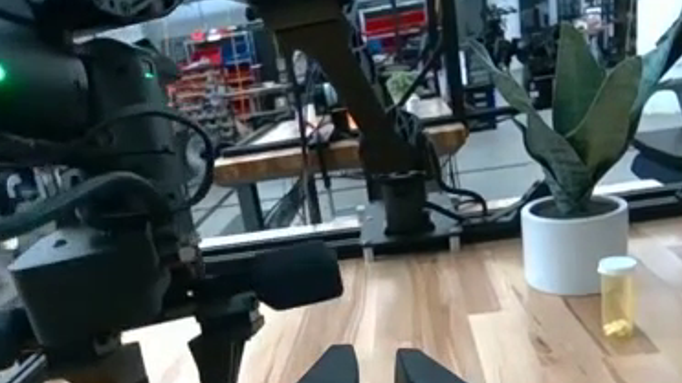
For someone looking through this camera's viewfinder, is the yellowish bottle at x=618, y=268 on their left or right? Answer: Right.
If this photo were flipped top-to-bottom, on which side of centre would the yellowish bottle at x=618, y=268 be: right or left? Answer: Right.
